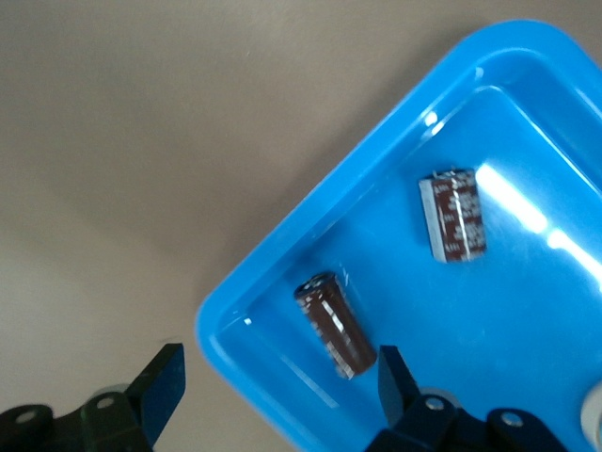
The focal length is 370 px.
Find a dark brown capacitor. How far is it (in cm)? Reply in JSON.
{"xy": [321, 298], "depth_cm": 21.2}
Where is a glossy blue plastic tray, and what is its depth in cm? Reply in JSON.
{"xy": [500, 330], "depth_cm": 22.7}
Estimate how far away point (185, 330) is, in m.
0.27
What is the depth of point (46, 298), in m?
0.28
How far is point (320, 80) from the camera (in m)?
0.21
